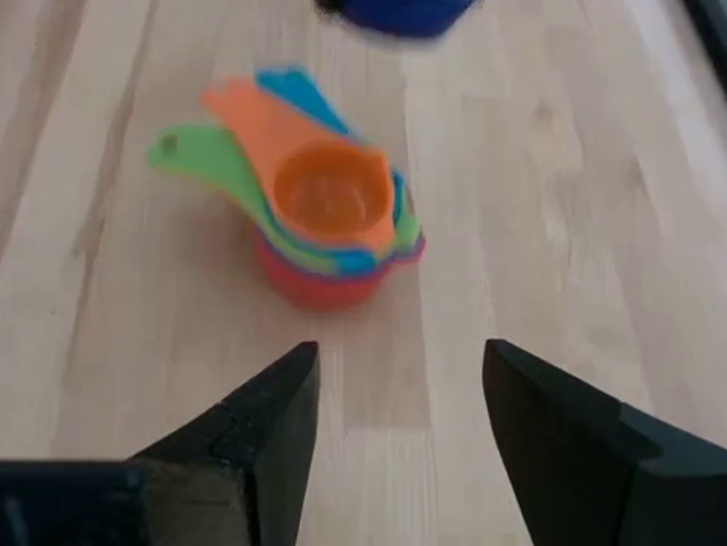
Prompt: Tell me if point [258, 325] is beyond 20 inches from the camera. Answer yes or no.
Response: no

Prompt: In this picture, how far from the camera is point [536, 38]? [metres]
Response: approximately 0.428 metres

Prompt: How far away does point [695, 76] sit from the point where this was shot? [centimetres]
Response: approximately 44.8 centimetres

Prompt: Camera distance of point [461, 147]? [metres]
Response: approximately 0.353 metres

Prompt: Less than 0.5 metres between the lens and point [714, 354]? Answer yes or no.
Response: yes

